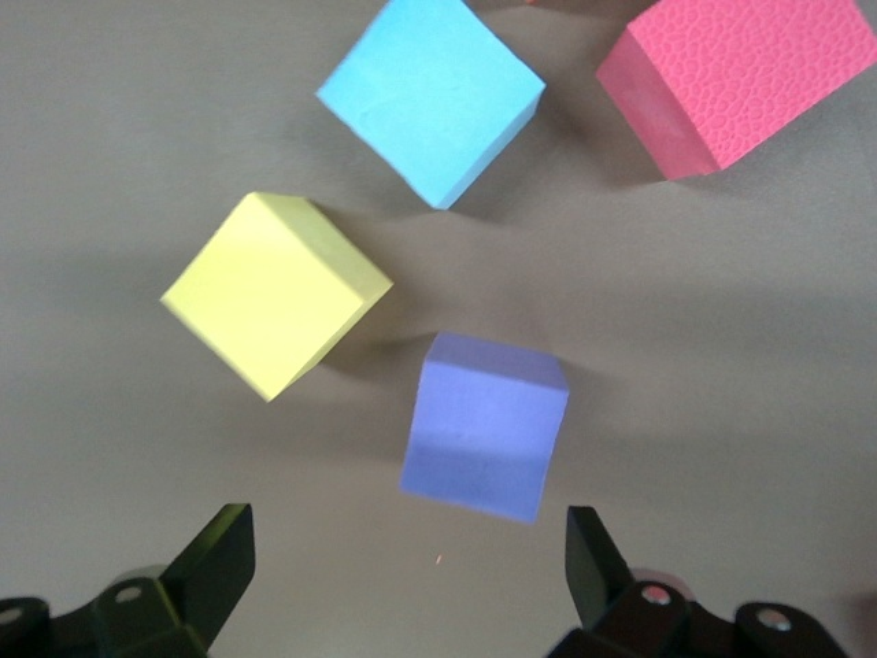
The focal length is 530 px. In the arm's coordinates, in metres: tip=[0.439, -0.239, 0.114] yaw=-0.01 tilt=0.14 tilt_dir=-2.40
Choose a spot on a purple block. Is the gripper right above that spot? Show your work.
Purple block: pixel (485, 425)
Going straight down, the gripper lands at: (432, 457)
Offset right in the image ~ 0.022 m
Offset up in the image ~ 0.015 m
Image right, in the arm's axes = (cos(yaw), sin(yaw)) = (cos(-0.01), sin(-0.01)) = (1.000, -0.010)
Image up, in the arm's axes = (-sin(yaw), cos(yaw)) = (0.010, 1.000)
Move = offset right * image right + offset up * image up = 0.022 * (1.000, -0.010) + 0.015 * (0.010, 1.000) = (0.022, 0.015) m
Target = tip + move = (0.439, -0.239) + (0.022, 0.015) = (0.461, -0.224) m
Length of the move = sqrt(0.022**2 + 0.015**2) = 0.027 m
Lined up (within 0.02 m)? 0.027 >= 0.02, so no
